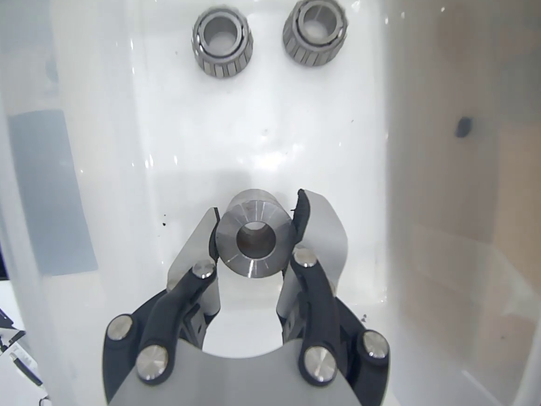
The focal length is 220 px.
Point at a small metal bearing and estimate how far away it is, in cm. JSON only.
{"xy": [221, 41], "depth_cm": 13.5}
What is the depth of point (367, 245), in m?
0.16
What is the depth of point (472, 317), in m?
0.10
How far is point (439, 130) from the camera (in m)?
0.11
